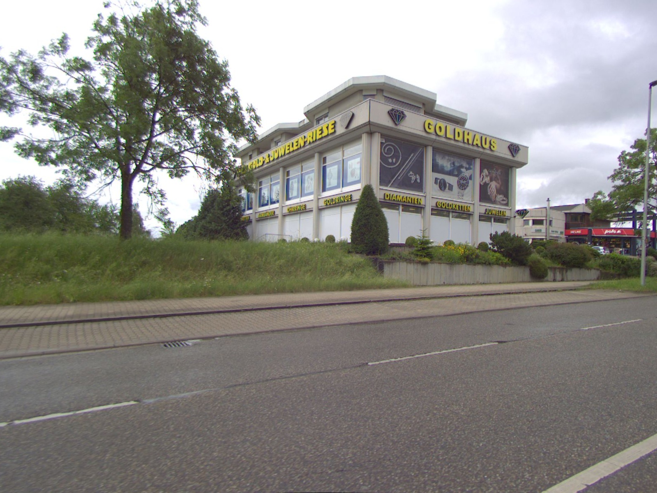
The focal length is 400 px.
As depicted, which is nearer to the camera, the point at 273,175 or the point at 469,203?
the point at 469,203

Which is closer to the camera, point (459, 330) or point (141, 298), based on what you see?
point (459, 330)

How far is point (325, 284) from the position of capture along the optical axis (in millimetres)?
15881

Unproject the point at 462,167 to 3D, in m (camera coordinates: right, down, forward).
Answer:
(10.41, -5.95, 31.57)

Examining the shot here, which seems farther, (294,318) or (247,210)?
(247,210)

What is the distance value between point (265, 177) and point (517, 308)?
33.1 meters

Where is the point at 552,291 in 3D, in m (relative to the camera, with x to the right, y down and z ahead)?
(9.57, 1.85, 17.37)

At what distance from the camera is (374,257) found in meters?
20.3

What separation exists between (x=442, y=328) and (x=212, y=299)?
6661mm

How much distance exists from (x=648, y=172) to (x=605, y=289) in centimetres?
788

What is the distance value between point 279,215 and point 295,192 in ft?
9.38

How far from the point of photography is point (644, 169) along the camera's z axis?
21723 mm

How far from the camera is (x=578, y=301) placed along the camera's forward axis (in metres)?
14.0

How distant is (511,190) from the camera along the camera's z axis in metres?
34.6

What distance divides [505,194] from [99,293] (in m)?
32.1

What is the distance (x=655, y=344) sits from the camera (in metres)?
6.96

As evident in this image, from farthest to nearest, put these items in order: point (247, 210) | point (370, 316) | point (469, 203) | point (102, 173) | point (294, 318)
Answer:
point (247, 210), point (469, 203), point (102, 173), point (370, 316), point (294, 318)

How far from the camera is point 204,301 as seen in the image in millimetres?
11286

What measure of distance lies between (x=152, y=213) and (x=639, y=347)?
1527cm

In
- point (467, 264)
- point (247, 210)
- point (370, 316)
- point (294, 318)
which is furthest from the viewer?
point (247, 210)

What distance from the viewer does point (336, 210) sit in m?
29.6

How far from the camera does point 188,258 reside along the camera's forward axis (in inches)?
636

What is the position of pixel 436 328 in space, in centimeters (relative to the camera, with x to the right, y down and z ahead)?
(227, 167, 852)
